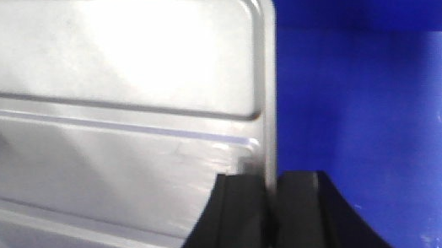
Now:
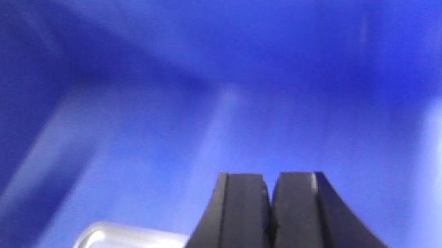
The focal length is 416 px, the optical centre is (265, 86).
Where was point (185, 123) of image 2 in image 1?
hidden
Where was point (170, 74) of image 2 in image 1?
hidden
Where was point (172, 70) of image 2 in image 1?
hidden
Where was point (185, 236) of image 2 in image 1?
[171, 183]
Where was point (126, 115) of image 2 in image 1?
hidden
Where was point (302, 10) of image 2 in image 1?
out of view
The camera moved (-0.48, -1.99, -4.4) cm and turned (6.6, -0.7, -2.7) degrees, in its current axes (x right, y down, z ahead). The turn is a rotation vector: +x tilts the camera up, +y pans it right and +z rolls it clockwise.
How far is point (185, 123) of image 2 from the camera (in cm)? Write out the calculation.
In image 1: hidden, so can't triangulate
Depth: about 43.3 cm
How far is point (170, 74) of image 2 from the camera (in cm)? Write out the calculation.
In image 1: hidden, so can't triangulate
Depth: about 44.0 cm
